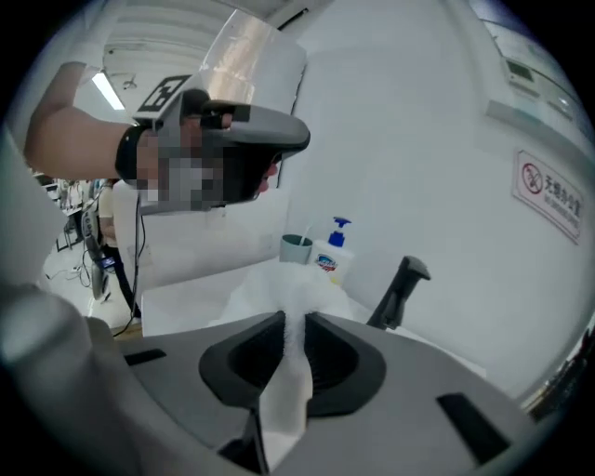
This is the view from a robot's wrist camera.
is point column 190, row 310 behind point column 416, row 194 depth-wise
no
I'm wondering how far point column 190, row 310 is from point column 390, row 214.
18.3 in
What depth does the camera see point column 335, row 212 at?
15.5 in
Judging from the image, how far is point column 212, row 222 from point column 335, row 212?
13.4 in
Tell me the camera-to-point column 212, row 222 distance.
13.1 in
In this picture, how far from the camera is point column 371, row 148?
11.8 in
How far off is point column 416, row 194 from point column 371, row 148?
6.4 in
